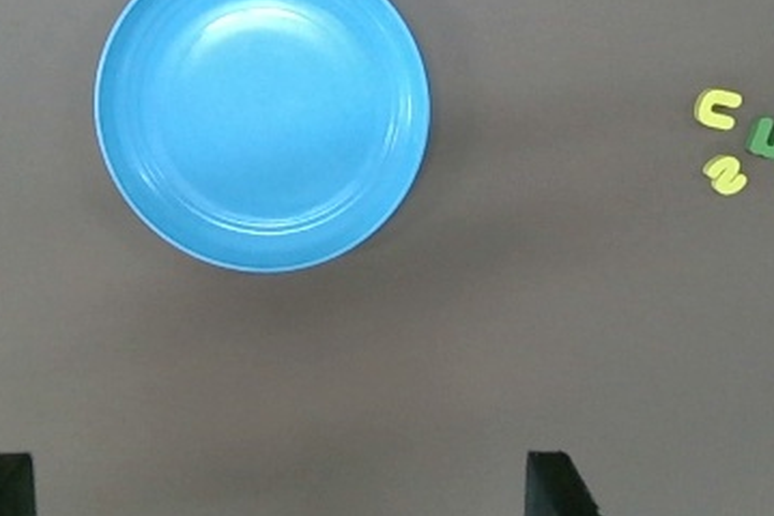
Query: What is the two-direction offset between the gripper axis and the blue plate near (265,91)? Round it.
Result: 3 cm to the left / 7 cm up.
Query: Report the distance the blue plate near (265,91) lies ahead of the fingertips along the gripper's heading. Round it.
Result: 35 cm.
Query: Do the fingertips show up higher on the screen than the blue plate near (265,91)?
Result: No.
